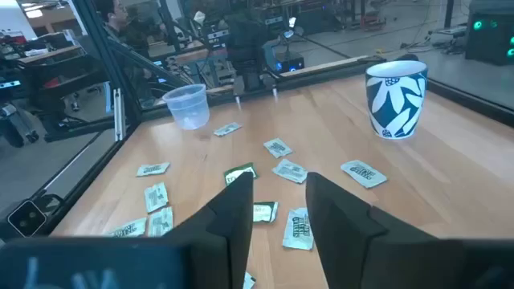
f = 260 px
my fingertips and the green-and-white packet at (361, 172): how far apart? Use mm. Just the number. 291
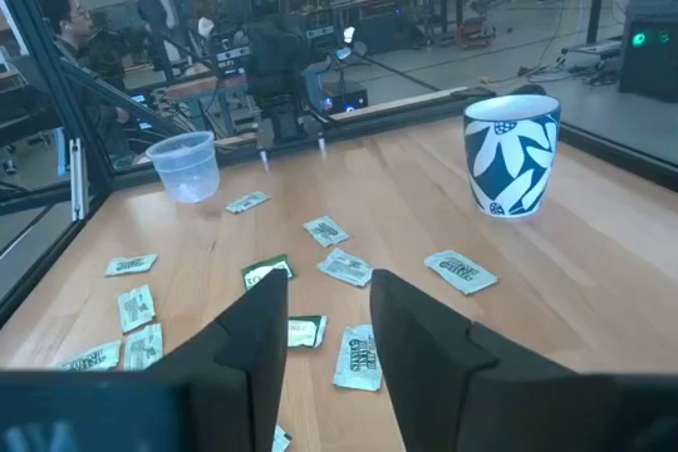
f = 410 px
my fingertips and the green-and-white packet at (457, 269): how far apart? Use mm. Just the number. 291
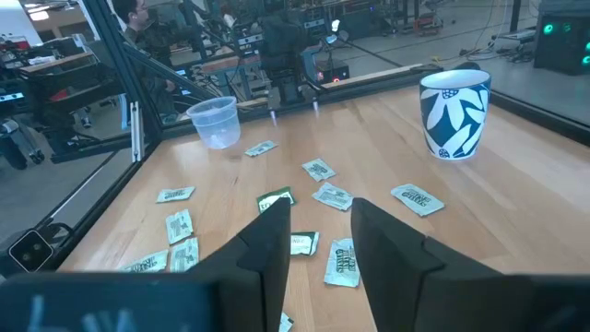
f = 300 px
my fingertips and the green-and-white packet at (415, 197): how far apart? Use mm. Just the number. 290
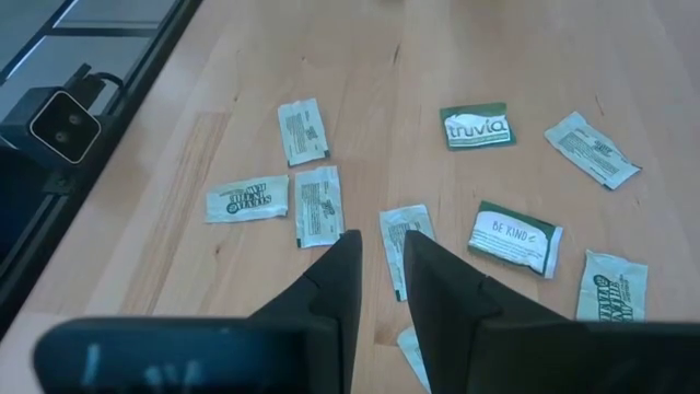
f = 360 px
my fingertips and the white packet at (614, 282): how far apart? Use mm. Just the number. 180
